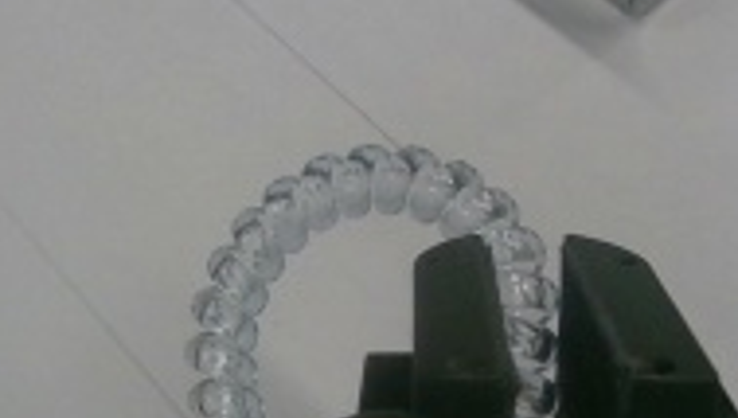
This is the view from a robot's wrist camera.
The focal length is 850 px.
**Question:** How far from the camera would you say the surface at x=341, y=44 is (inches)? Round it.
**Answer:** Roughly 10 in

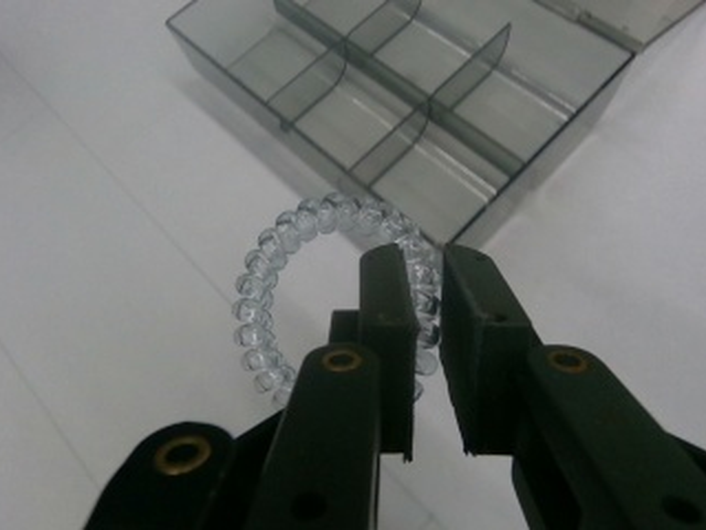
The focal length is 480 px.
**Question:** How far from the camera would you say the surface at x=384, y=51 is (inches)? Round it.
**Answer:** Roughly 10 in

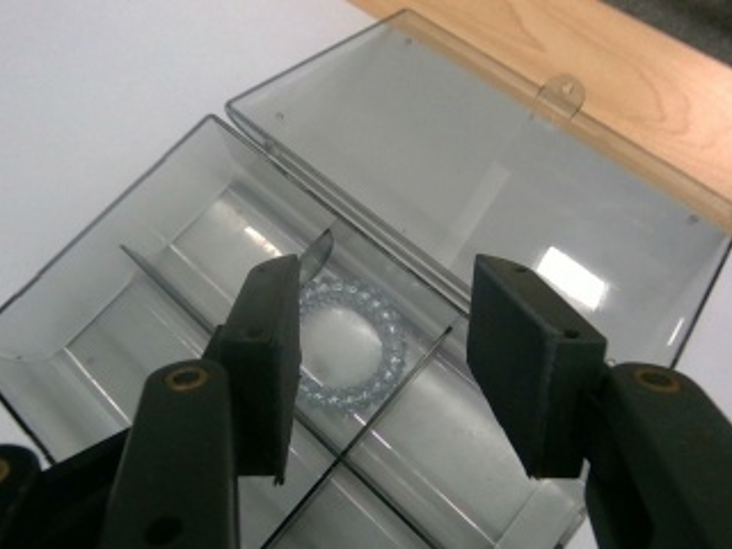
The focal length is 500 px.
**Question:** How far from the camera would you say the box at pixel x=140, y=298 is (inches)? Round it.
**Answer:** Roughly 8 in

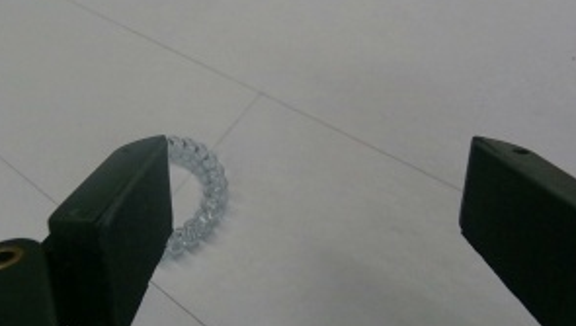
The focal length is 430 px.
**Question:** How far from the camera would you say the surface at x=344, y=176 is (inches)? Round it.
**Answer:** Roughly 7 in

